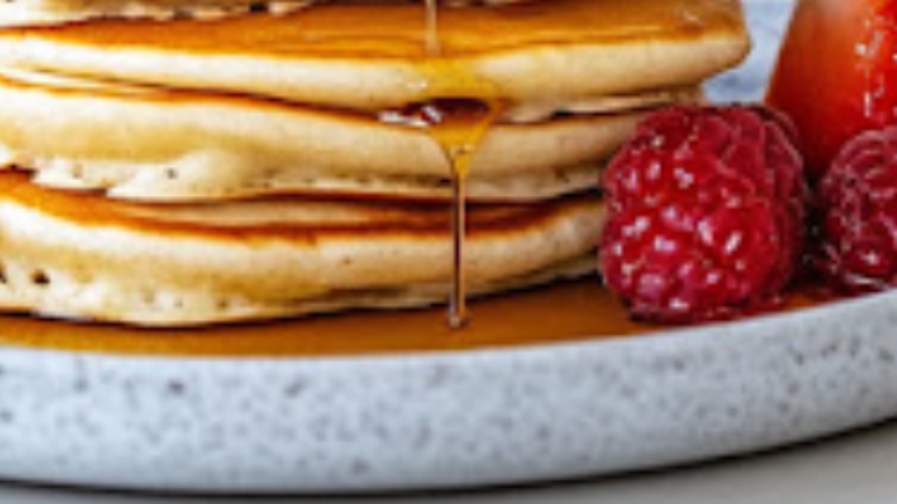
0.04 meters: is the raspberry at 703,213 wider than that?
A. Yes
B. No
B. No
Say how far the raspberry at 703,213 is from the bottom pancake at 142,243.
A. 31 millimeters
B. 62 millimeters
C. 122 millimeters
B. 62 millimeters
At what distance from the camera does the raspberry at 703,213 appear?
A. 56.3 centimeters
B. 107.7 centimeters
A. 56.3 centimeters
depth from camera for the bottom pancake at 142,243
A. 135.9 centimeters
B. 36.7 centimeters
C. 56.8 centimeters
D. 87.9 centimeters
C. 56.8 centimeters
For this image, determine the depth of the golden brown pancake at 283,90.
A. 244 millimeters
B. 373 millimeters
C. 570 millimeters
C. 570 millimeters
